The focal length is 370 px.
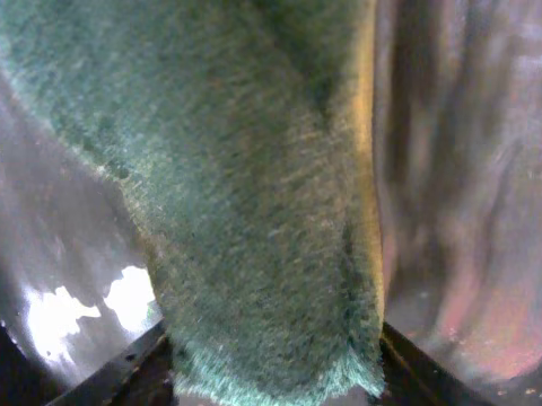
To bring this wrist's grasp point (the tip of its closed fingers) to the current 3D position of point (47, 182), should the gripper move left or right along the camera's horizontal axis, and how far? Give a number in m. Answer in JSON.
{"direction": "left", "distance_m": 0.051}

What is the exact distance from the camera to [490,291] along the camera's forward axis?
97 millimetres

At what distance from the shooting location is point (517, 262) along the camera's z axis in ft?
0.304

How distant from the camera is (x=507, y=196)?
0.084m

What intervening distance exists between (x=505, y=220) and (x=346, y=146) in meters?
0.047

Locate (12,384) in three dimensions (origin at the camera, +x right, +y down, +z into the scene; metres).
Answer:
(-0.073, 0.051, 0.102)

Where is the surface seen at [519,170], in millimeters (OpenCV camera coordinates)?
(56, -7, 81)

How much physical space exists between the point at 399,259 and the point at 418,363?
1.21 inches

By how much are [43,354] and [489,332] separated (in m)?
0.132

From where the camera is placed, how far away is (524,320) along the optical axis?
0.102 meters

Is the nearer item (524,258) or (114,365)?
(114,365)

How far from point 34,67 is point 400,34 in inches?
2.75

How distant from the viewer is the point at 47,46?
0.221 ft

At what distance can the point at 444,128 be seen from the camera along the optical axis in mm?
77

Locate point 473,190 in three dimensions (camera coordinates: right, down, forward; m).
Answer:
(0.047, -0.003, 0.084)

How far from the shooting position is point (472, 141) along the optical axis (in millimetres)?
78

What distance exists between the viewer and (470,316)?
102mm

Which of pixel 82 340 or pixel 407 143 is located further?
pixel 82 340

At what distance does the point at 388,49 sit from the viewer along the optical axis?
0.069 m

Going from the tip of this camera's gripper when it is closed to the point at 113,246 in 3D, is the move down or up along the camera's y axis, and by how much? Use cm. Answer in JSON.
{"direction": "up", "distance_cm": 2.3}

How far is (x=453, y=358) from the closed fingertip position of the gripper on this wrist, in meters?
0.059

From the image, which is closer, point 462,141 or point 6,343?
point 462,141

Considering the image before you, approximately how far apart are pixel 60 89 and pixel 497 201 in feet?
0.318

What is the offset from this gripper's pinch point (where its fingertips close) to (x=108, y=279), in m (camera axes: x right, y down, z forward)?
(-0.044, -0.014, 0.004)

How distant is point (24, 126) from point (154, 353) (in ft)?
0.180
